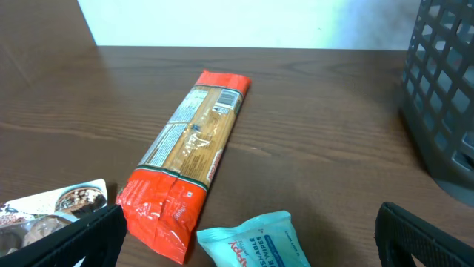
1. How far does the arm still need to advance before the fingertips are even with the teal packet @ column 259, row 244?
Approximately 5.5 centimetres.
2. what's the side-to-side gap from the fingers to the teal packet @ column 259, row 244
1.7 centimetres right.
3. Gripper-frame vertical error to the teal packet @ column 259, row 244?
8.2 centimetres down.
